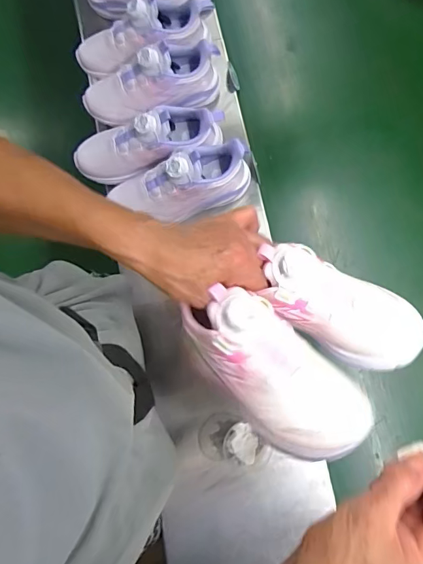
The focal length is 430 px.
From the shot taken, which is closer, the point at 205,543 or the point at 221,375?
the point at 221,375

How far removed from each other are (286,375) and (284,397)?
18 millimetres

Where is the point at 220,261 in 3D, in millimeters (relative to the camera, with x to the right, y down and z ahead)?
(12, -21, 381)

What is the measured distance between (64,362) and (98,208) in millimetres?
126

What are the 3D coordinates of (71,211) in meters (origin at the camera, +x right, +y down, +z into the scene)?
(-0.109, -0.061, 0.377)

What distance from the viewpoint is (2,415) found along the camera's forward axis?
293 mm

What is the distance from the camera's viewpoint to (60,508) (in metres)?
0.342

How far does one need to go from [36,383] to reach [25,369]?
14mm

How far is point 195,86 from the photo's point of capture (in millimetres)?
673

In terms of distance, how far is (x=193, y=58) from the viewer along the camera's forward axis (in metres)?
0.680

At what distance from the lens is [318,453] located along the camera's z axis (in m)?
0.365

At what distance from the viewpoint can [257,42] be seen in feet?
2.591

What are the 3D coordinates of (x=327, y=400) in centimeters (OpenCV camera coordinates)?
(10.3, 9.9, 37.1)

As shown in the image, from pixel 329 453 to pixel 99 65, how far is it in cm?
67.4

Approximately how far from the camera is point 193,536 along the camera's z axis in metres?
0.655

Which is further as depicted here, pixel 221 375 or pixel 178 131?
pixel 178 131

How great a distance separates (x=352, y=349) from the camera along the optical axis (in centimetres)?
41.3

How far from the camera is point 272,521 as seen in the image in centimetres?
63.1

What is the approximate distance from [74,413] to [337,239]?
21.62 inches

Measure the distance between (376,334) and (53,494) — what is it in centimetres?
28.7
